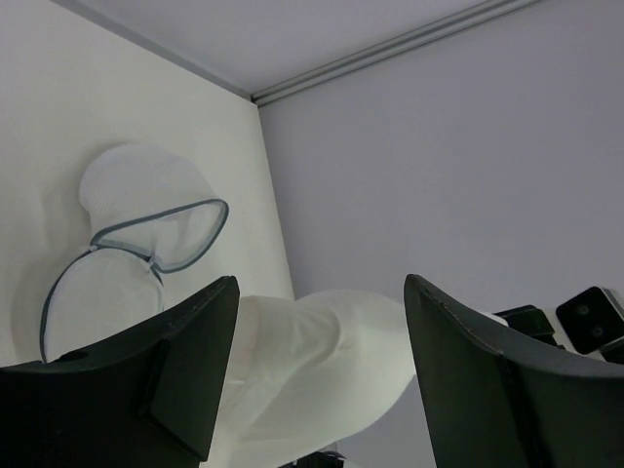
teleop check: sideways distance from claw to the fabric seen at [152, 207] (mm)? Left by 203 millimeters
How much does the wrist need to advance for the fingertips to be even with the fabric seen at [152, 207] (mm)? 238 millimeters
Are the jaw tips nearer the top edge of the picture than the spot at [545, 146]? No
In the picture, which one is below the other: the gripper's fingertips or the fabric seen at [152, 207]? The gripper's fingertips
